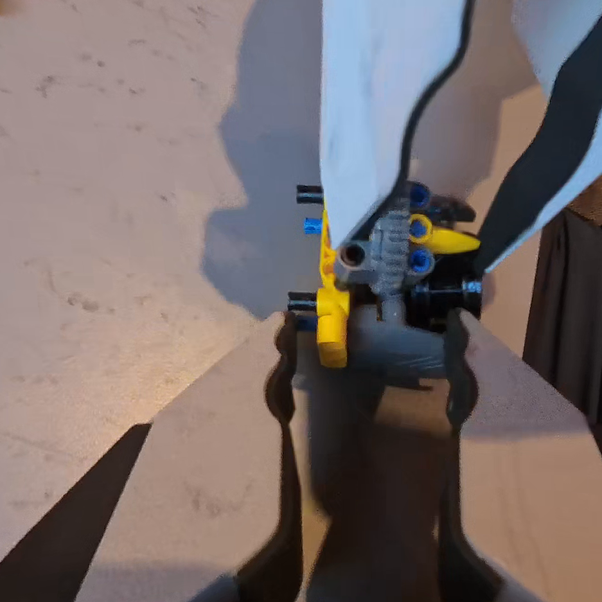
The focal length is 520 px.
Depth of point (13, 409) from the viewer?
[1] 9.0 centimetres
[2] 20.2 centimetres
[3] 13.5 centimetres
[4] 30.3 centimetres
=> [3]
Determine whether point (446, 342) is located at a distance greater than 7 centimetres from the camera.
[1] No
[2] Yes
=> [2]
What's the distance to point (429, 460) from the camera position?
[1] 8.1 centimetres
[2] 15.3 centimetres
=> [2]
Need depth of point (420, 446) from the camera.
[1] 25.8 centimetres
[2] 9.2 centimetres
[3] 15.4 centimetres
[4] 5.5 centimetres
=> [3]
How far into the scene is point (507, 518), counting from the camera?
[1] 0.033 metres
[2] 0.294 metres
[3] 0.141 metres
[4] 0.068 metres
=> [4]
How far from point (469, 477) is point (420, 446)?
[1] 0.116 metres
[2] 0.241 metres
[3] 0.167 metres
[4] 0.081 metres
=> [4]
